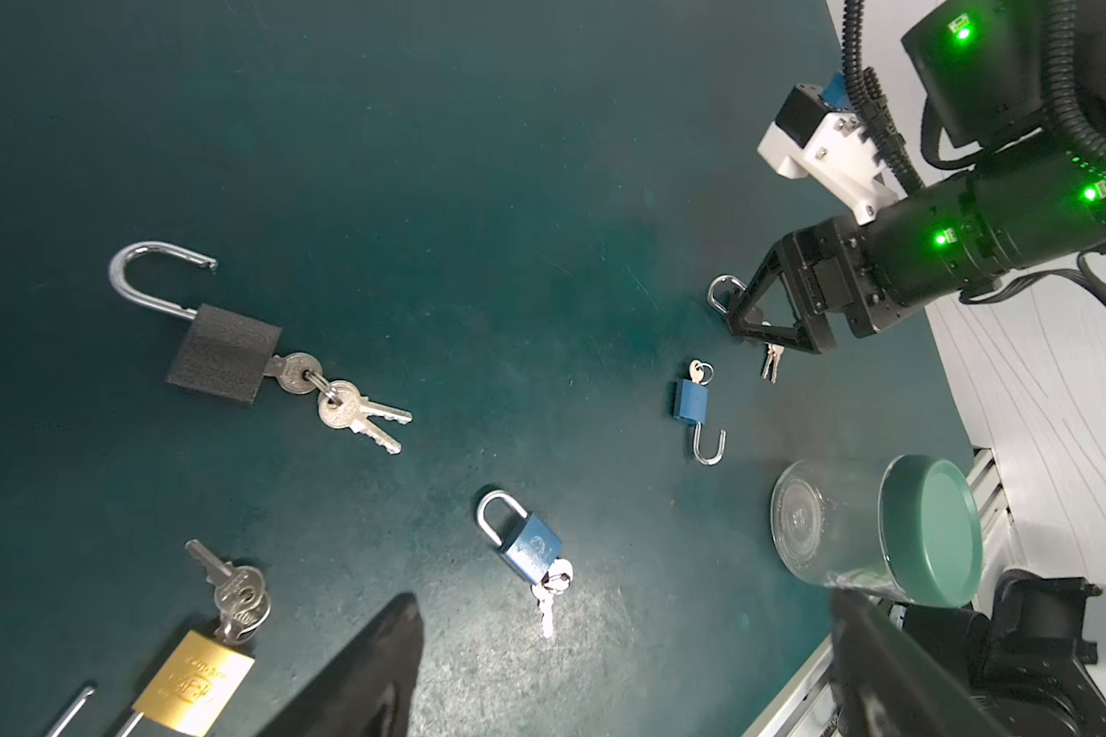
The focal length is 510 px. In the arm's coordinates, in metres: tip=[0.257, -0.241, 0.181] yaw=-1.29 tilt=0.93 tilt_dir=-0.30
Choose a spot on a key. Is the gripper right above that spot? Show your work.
Key: pixel (351, 408)
Going straight down, the gripper lands at: (393, 546)
Error right in the picture ≈ -0.024 m
Error up in the picture ≈ 0.056 m
Picture right, in the arm's axes = (cos(yaw), sin(yaw)) = (cos(-1.29), sin(-1.29)) = (0.277, -0.961)
Picture up, in the arm's axes = (-sin(yaw), cos(yaw)) = (0.961, 0.277)
Move = error right · picture right + error up · picture up = -0.024 · (0.277, -0.961) + 0.056 · (0.961, 0.277) = (0.047, 0.039) m
New position = tip + move = (0.257, -0.241) + (0.047, 0.039) = (0.304, -0.202) m
Distance to move = √(0.047² + 0.039²) = 0.061 m
Lined up (within 0.02 m)? 0.061 ≥ 0.02, so no
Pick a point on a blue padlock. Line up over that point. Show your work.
Blue padlock: pixel (536, 546)
Going straight down, the gripper lands at: (393, 546)
Error right in the picture ≈ 0.066 m
Error up in the picture ≈ -0.003 m
Picture right, in the arm's axes = (cos(yaw), sin(yaw)) = (cos(-1.29), sin(-1.29)) = (0.277, -0.961)
Picture up, in the arm's axes = (-sin(yaw), cos(yaw)) = (0.961, 0.277)
Move = error right · picture right + error up · picture up = 0.066 · (0.277, -0.961) + (-0.003) · (0.961, 0.277) = (0.015, -0.064) m
New position = tip + move = (0.257, -0.241) + (0.015, -0.064) = (0.272, -0.305) m
Distance to move = √(0.015² + (-0.064)²) = 0.066 m
Lined up to begin with (within 0.02 m)? 0.066 ≥ 0.02, so no
